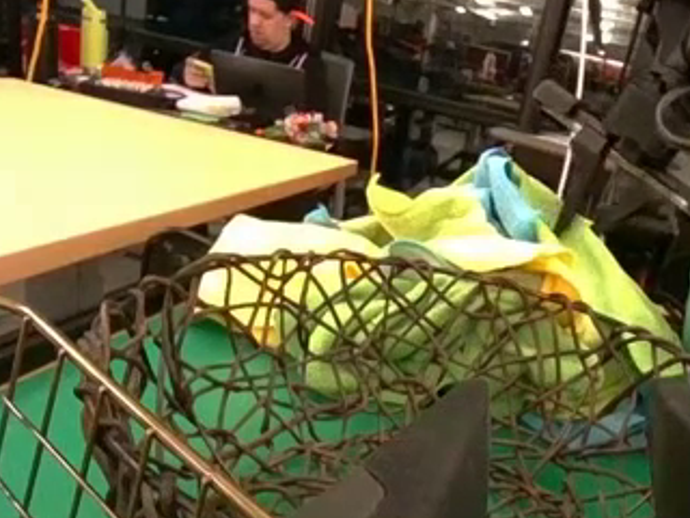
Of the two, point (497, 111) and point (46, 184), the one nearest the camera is point (46, 184).
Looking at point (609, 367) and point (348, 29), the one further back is point (348, 29).
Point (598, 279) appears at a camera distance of 472 millimeters.
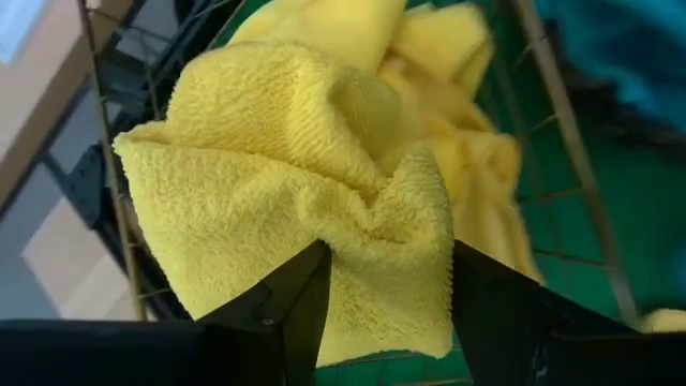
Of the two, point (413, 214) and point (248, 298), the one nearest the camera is point (248, 298).
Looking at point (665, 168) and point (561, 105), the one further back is point (665, 168).
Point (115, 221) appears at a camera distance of 331 millimeters.
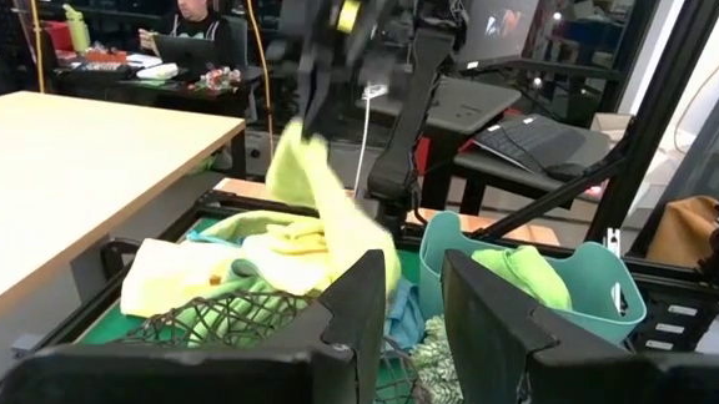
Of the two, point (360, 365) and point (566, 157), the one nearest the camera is point (360, 365).
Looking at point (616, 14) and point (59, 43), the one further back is point (616, 14).
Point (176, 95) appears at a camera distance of 1862 millimeters.
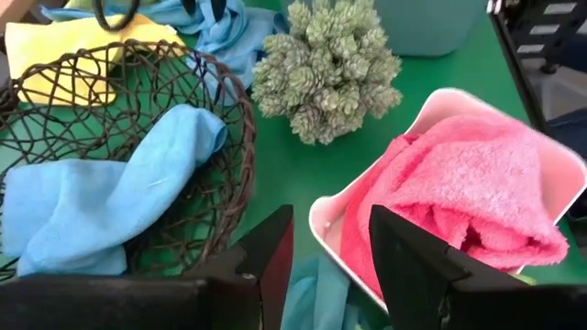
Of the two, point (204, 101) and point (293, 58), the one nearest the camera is point (293, 58).
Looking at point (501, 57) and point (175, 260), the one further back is point (501, 57).
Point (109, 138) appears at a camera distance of 378 millimeters.
